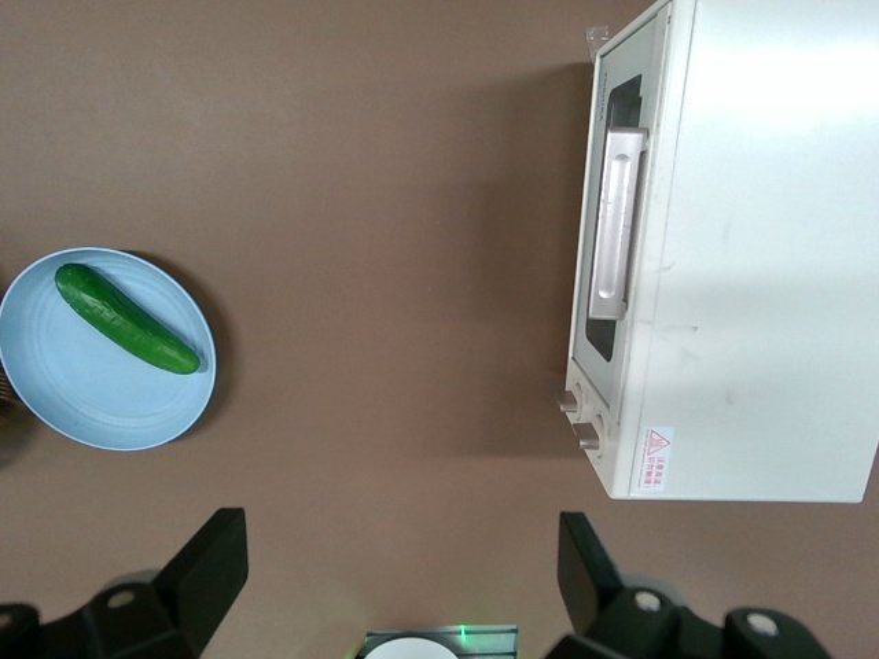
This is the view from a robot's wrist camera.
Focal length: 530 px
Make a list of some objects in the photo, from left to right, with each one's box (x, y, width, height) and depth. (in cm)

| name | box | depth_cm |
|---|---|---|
| light blue plate | [0, 248, 216, 202] | 58.4 |
| green cucumber | [55, 264, 146, 111] | 52.6 |
| white toaster oven | [560, 0, 319, 501] | 37.7 |

